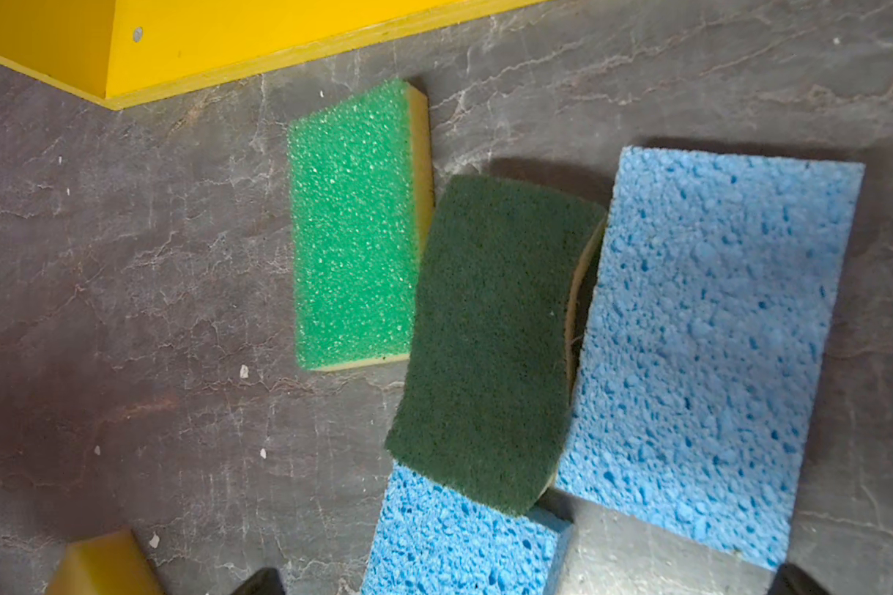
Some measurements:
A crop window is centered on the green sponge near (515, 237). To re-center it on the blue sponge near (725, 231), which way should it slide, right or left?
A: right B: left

A

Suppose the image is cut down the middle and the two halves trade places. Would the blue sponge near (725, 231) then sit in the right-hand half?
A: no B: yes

A

